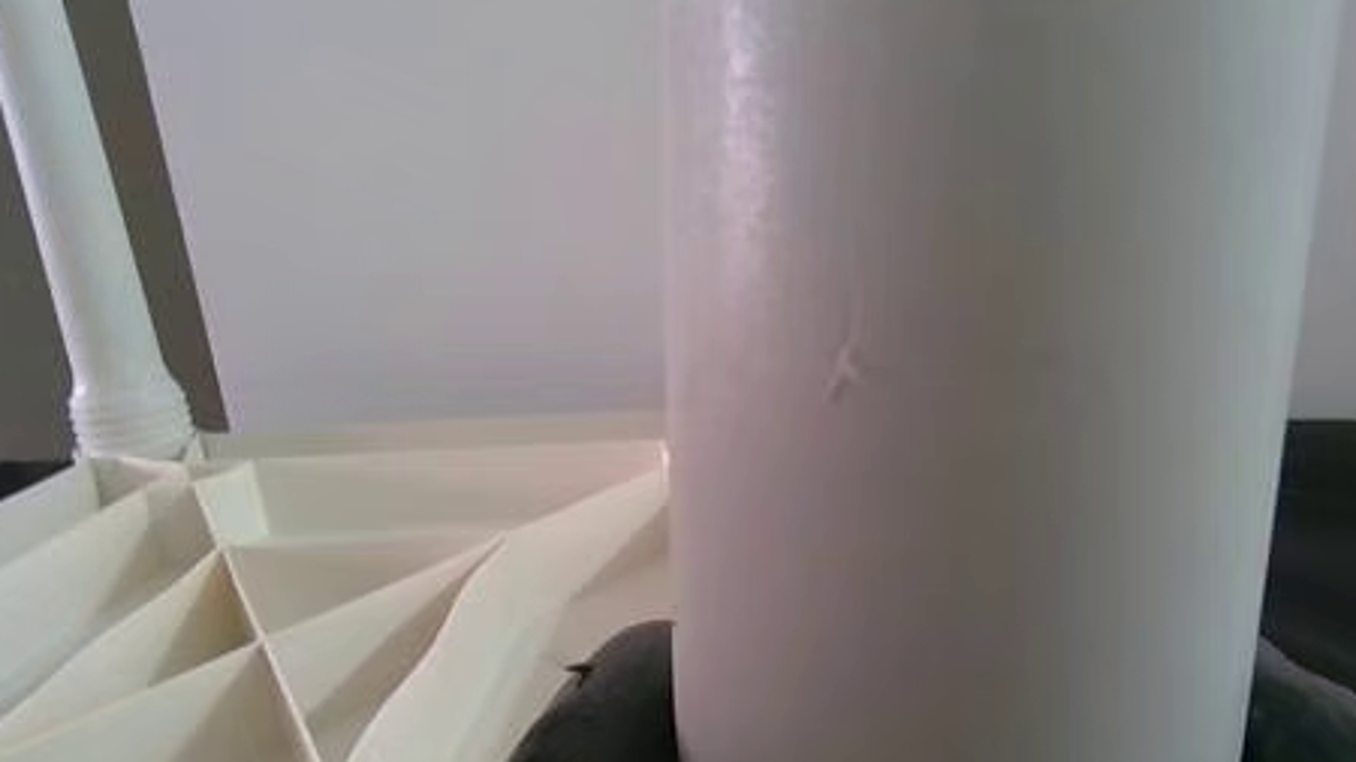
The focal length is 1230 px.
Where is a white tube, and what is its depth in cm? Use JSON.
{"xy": [998, 97], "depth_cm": 5.6}
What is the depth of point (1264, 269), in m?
0.061
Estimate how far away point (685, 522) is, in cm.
6.9
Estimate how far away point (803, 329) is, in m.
0.060
